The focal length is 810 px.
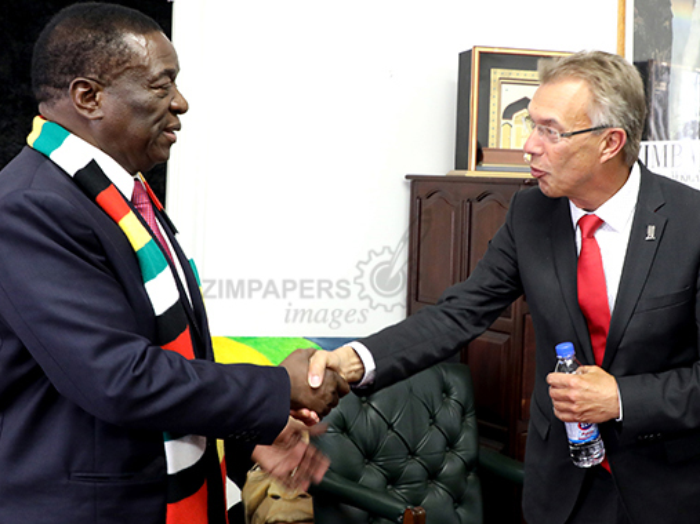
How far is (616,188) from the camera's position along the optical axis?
2.10 metres

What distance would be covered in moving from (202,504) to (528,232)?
113 cm

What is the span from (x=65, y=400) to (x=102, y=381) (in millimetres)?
123

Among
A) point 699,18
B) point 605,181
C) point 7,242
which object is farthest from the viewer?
point 699,18

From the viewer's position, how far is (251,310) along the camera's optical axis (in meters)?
3.68

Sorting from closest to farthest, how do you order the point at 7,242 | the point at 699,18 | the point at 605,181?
the point at 7,242
the point at 605,181
the point at 699,18

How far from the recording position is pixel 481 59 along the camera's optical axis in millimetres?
3554

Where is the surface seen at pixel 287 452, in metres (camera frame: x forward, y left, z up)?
(2.02, 0.15, -0.47)

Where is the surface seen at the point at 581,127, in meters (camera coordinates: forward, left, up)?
(2.04, -0.59, 0.34)

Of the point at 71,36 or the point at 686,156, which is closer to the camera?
the point at 71,36

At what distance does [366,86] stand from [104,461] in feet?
8.66

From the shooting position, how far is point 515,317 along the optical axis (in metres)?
3.28

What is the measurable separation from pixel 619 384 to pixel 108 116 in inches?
49.8

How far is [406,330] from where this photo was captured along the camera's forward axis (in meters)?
2.36

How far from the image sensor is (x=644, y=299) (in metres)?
1.92

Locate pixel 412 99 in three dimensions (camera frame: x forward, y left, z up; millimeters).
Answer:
(3828, -293, 764)

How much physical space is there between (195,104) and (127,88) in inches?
77.9

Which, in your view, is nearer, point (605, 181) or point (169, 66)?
point (169, 66)

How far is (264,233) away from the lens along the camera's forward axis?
12.1ft

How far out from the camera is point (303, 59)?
366 cm

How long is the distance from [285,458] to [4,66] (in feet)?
6.82

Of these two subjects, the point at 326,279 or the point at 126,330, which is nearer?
the point at 126,330

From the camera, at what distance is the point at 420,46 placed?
382cm
